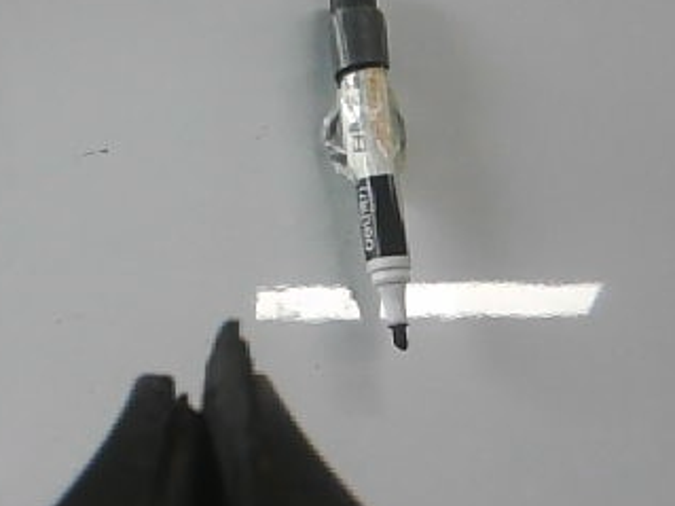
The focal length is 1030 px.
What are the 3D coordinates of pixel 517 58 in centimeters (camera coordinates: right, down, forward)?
(6.6, -7.2, 39.5)

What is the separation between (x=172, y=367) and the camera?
36.3cm

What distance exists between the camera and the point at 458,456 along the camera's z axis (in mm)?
373

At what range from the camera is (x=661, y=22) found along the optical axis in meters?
0.404

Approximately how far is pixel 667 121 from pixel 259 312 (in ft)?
0.543

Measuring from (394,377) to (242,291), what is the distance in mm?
62

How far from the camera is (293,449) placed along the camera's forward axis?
0.103 metres

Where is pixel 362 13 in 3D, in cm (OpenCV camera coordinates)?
(0.9, -8.4, 36.4)

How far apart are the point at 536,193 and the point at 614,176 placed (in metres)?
0.029

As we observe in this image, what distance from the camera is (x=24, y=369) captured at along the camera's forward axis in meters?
0.355

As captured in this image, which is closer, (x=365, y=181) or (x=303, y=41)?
(x=365, y=181)

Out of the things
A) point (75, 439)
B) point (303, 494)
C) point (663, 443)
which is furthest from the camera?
point (663, 443)

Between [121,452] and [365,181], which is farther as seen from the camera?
[365,181]

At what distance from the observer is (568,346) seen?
1.257 feet

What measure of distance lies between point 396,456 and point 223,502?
0.272 metres

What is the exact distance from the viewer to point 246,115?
1.242 feet

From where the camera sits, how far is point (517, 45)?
39.6 centimetres

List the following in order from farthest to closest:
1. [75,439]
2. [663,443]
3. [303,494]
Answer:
[663,443] > [75,439] > [303,494]

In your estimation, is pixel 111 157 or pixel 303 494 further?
pixel 111 157

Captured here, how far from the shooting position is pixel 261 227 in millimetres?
374

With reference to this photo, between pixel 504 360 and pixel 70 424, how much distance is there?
0.506 feet

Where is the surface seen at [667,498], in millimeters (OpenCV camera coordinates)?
(112, 84, 381)

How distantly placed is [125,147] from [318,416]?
0.118 meters
